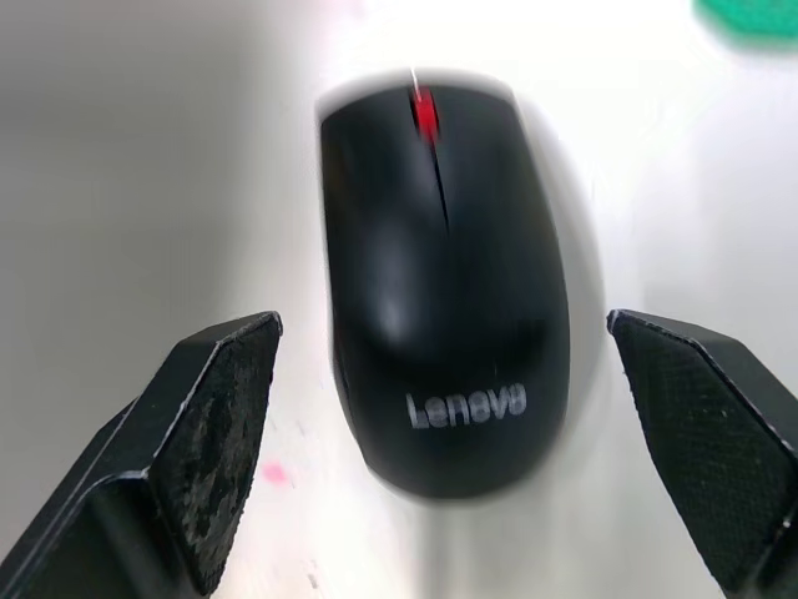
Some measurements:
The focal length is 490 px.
Q: how big is the glossy black mouse cover lengthwise
[A] 17.4 centimetres
[B] 5.8 centimetres
[C] 10.0 centimetres
[D] 3.3 centimetres
A: C
